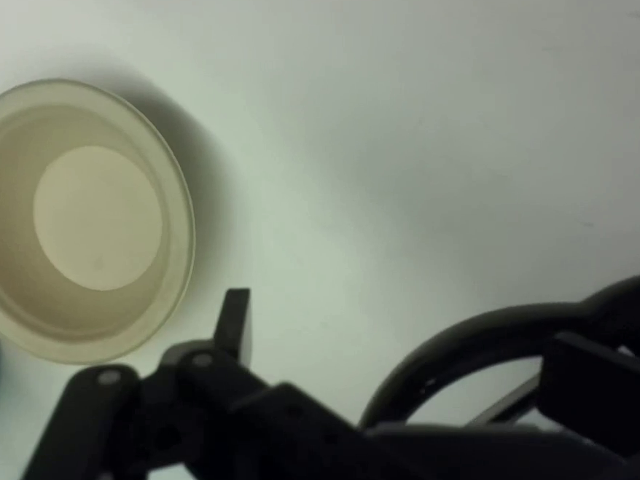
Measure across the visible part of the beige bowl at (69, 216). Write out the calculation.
Actual size ~ 15.7 cm
Edges: (17, 86), (118, 355)
Size in pixels = sqrt((118 - 17)**2 + (355 - 86)**2) = 287 px
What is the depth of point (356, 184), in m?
0.290
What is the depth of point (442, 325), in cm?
29.0
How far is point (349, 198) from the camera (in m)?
0.292
